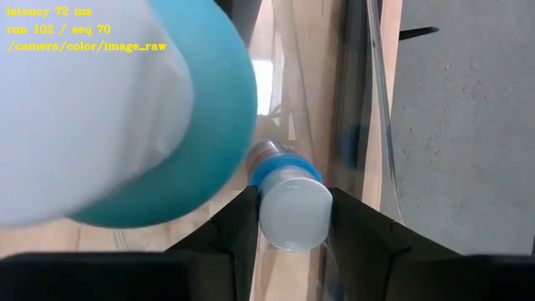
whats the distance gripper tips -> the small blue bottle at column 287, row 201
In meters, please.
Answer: The small blue bottle at column 287, row 201 sits 0.020 m from the gripper's fingertips.
